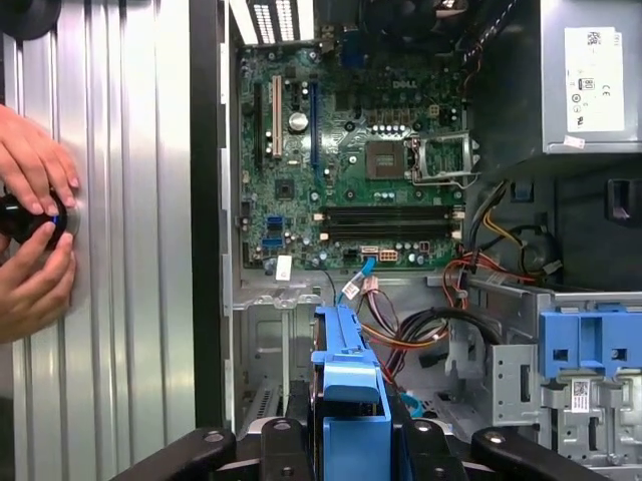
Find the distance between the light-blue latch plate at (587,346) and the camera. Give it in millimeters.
288 mm
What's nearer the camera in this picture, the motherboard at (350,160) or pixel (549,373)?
Pixel (549,373)
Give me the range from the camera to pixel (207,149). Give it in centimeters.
27.9 cm
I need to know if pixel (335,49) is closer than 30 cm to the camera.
No
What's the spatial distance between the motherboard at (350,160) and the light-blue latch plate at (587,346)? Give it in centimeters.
27.5 cm
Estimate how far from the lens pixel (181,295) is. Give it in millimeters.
455 mm
